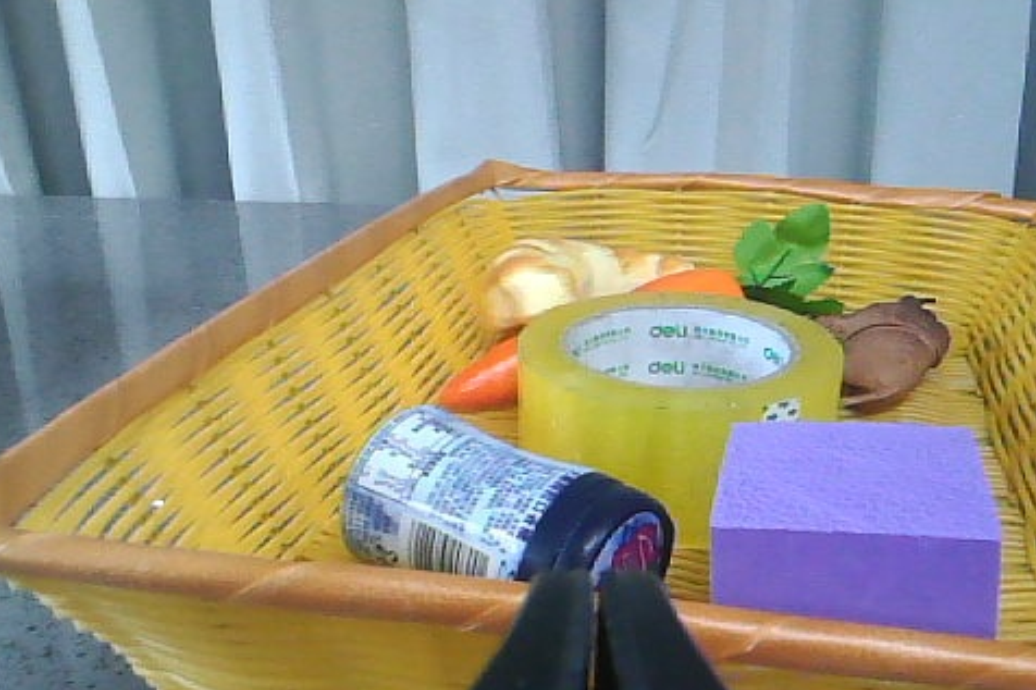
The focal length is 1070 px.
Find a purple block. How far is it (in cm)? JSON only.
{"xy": [845, 521], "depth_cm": 23.5}
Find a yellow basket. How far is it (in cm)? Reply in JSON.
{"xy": [168, 512], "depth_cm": 27.5}
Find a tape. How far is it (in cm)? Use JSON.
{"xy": [627, 419], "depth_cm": 32.0}
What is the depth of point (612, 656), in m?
0.092
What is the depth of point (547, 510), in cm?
27.0
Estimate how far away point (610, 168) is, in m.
0.737
